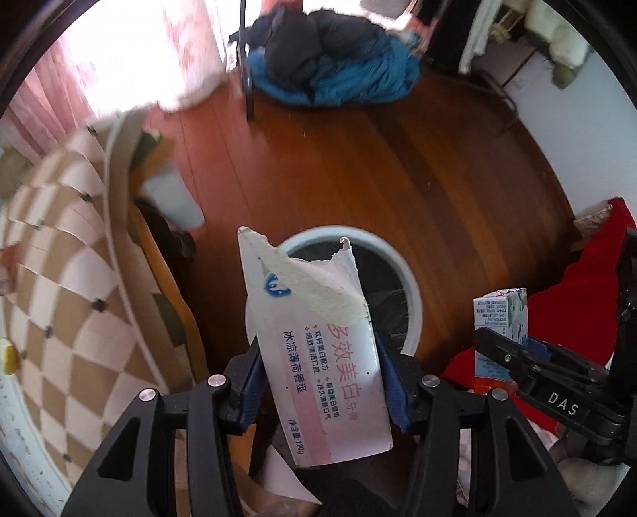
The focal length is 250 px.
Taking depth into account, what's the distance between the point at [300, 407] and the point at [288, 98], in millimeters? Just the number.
795
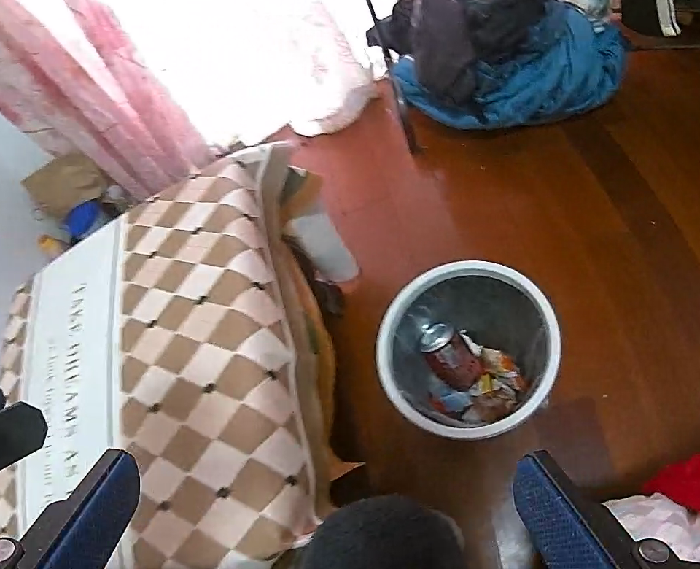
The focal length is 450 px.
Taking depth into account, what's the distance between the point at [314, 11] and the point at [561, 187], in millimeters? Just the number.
748
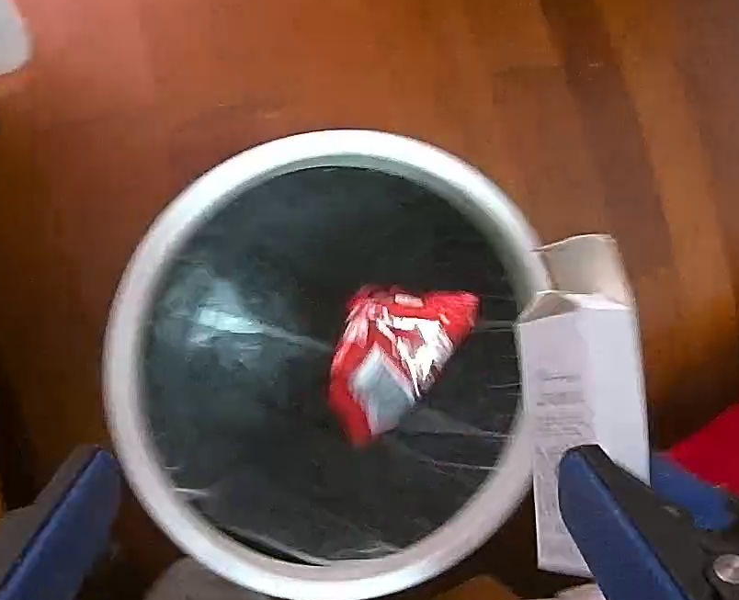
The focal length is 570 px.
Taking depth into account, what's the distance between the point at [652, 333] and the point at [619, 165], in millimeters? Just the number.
233
